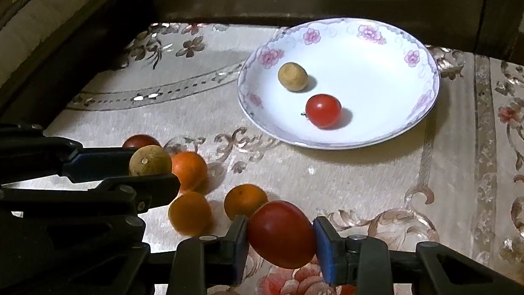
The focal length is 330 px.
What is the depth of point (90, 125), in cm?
33.8
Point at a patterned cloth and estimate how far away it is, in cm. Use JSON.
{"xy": [479, 179], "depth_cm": 21.8}
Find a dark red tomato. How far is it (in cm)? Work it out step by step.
Pixel: (280, 233)
Edges: (257, 209), (309, 261)
Apparent span = sqrt((309 - 257)**2 + (261 - 209)**2) = 74 px
Actual span ~ 3.1 cm
Depth = focal length * actual span / apparent span = 330 * 3.1 / 74 = 13.8 cm
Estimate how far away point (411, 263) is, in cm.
8.1
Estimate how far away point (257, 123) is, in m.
0.25
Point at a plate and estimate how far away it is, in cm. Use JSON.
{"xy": [384, 77], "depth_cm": 29.7}
